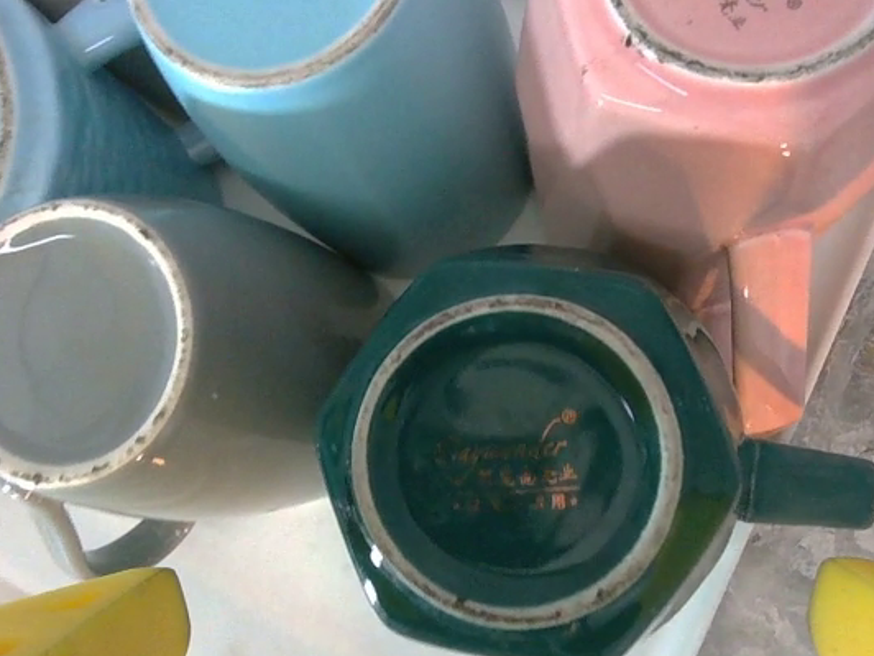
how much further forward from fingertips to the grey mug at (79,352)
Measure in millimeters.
approx. 34 mm
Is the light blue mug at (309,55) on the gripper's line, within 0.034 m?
no
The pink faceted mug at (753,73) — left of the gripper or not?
no
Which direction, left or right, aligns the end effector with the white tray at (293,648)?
left
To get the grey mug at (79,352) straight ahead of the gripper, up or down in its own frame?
up
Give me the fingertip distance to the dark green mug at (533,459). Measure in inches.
approx. 0.8 in
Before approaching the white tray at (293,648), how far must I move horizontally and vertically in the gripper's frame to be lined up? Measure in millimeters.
left: 65 mm, down: 102 mm
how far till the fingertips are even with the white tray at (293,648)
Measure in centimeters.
approx. 7.6 cm
